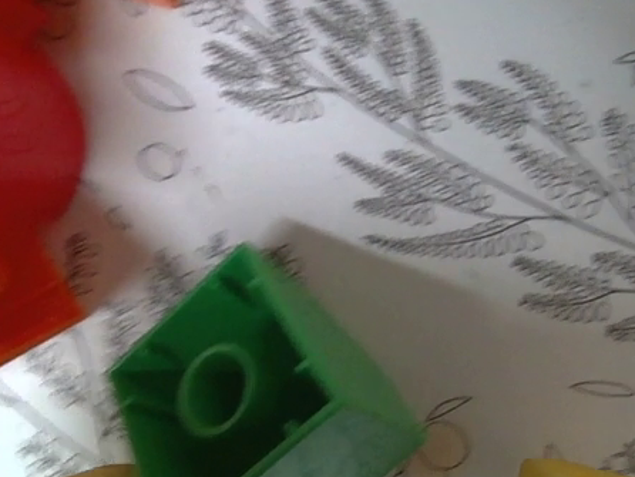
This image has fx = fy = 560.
Say the depth of the overturned green lego at <252, 426>. I need it in cm. Return JSON.
=> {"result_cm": 7.5}
i need the depth for point <165, 278>
I need it in cm. Return JSON.
=> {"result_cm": 9.5}
Guess how far point <323, 88> is from the lens. I need it in cm. Return JSON.
=> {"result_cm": 9.1}
Find the real distance, not the image one, between the overturned green lego at <252, 426> and point <323, 88>. I need it in cm. Return JSON.
=> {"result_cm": 5.3}
Given 7 cm, is point <538, 163> nearer the camera than that? Return JSON.
=> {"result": false}
From this vantage point, how far off is point <349, 214> (cm)? Return JSON.
=> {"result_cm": 9.3}
